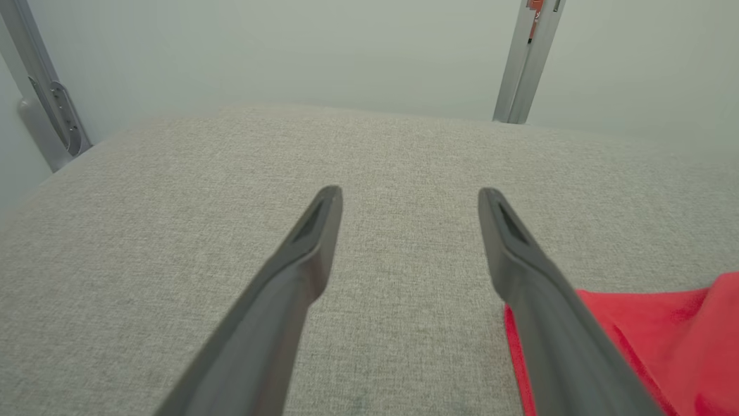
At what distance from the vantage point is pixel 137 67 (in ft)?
2.40

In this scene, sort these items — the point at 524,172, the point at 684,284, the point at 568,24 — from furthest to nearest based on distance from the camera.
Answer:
the point at 568,24 > the point at 524,172 > the point at 684,284

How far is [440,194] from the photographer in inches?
10.95

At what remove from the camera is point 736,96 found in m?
0.60

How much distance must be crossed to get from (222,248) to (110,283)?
0.06 m

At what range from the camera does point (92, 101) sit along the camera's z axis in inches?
31.41

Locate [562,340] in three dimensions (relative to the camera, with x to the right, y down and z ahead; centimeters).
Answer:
(3.6, 2.5, 6.2)

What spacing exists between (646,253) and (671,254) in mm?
20

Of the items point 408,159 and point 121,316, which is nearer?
point 121,316

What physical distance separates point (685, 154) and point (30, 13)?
1.15m

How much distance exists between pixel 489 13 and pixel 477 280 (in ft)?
1.83

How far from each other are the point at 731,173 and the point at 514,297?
0.44 meters

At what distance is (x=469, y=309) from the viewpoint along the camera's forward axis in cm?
20.2

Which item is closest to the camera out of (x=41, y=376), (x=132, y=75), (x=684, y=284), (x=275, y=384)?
(x=275, y=384)

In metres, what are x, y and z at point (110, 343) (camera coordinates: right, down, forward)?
(-0.134, 0.070, 0.190)

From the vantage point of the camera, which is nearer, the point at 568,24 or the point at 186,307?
the point at 186,307

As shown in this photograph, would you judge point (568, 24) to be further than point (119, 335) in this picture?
Yes

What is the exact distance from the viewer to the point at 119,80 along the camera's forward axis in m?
0.76

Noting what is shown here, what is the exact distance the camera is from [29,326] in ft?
0.65

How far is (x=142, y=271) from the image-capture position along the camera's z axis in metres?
0.22

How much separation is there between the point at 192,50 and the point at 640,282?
81.2 centimetres

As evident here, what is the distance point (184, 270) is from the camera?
22.4 centimetres

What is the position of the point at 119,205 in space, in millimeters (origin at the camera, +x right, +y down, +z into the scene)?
(-191, -2, 273)
